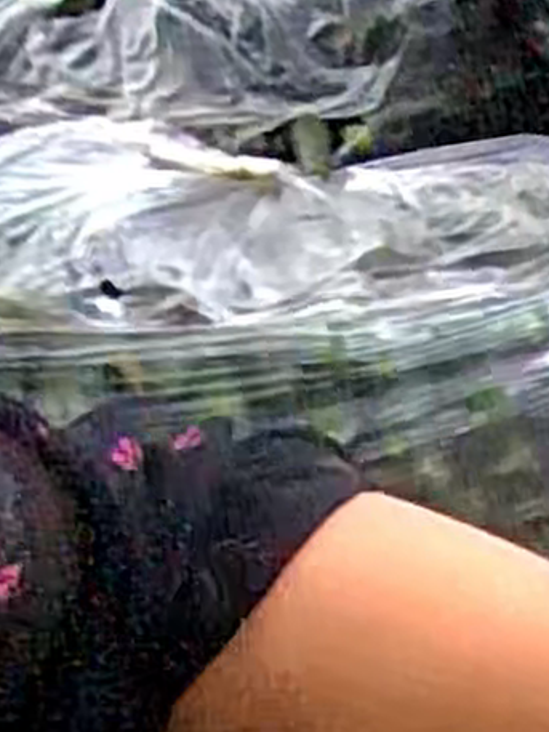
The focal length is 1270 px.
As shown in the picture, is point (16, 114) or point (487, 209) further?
point (16, 114)

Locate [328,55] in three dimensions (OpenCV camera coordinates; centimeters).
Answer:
(3.8, -21.6, 88.4)

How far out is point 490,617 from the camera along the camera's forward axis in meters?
0.319

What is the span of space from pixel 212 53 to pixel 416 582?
2.106 ft

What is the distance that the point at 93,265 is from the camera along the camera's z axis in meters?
0.683

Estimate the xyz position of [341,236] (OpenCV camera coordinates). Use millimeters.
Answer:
(39, -74, 728)

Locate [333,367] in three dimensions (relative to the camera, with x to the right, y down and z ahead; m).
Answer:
(0.031, 0.001, 0.665)

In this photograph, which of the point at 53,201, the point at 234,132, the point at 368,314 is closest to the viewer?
the point at 368,314

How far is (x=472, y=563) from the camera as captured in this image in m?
0.331

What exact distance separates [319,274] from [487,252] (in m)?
0.099

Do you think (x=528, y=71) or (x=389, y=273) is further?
(x=528, y=71)

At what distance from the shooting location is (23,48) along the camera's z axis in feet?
3.098

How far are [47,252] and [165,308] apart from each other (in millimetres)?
67

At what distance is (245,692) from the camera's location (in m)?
0.320

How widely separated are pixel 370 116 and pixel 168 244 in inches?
9.02

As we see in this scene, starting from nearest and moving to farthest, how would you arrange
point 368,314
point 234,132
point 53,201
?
point 368,314
point 53,201
point 234,132

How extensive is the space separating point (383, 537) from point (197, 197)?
47.5 cm

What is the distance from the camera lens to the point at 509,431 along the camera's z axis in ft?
2.211

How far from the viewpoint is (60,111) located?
35.99 inches

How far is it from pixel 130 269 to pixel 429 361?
0.166 m

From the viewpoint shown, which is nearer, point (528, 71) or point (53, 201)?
point (53, 201)

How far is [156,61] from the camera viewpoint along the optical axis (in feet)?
2.976

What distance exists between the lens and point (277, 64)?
2.932ft
